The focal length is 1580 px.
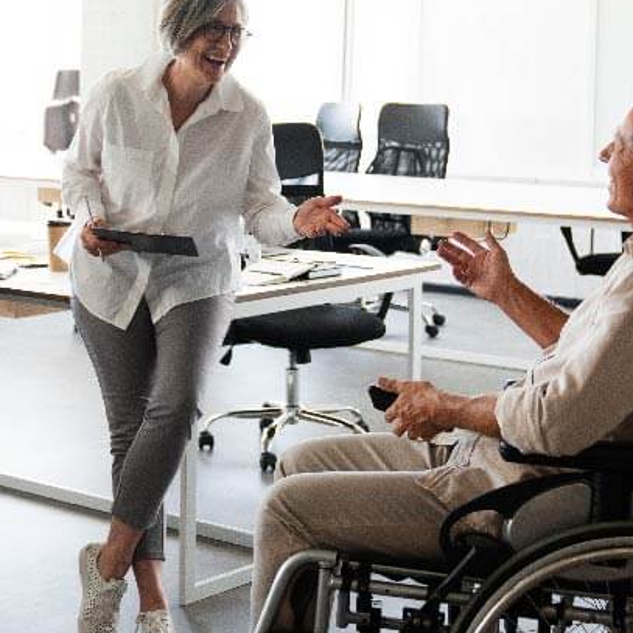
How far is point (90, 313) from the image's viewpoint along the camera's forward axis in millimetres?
3323

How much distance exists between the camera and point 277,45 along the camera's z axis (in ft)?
35.8

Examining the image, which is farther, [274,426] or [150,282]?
[274,426]

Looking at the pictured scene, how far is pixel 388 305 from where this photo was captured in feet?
23.3

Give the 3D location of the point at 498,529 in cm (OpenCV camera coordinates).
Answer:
(27, 31, 236)

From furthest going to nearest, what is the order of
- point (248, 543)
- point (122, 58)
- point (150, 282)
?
point (122, 58)
point (248, 543)
point (150, 282)

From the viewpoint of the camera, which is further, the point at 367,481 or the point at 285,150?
the point at 285,150

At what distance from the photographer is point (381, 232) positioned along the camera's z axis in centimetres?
709

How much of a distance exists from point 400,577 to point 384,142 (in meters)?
5.88

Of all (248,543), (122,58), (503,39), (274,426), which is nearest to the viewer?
(248,543)

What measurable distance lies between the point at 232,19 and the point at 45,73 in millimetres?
8433

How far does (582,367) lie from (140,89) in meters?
1.40

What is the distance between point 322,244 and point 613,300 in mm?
3339

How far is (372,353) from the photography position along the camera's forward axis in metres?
7.15

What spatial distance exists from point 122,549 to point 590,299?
125 centimetres

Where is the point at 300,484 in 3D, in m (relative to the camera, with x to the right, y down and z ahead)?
(-0.02, 0.26, 2.44)

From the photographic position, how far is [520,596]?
2.26m

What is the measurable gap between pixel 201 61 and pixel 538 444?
1.32m

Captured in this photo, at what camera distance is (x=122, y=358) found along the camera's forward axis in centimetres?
331

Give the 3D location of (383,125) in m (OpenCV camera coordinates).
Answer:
(0.34, -0.98, 8.18)

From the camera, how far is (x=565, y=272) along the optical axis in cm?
883

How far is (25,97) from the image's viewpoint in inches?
452

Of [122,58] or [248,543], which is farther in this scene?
[122,58]
